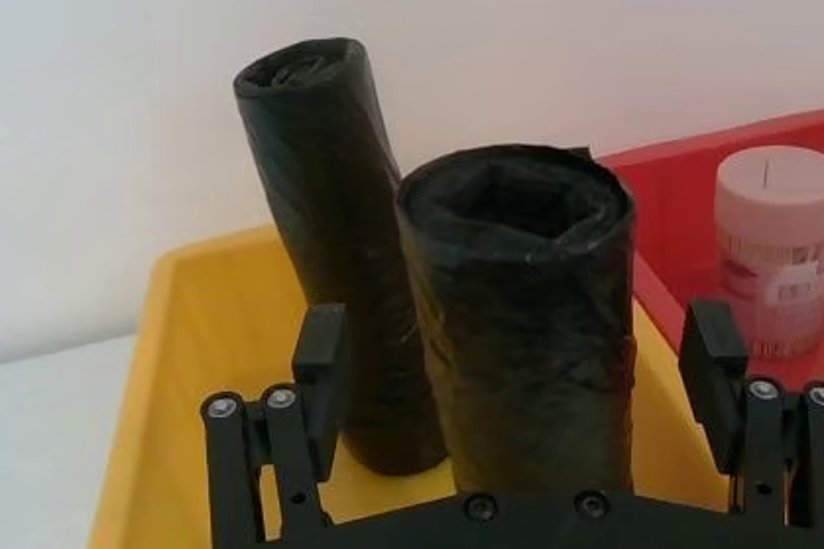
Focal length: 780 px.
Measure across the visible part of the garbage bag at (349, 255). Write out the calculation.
Actual size ~ 17.2 cm
Edge pixels: (293, 47), (409, 472)
Size in the image = sqrt((409 - 293)**2 + (472 - 47)**2) = 441 px
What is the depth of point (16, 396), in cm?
40.6
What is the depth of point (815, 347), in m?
0.358
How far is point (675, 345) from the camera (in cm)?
25.9
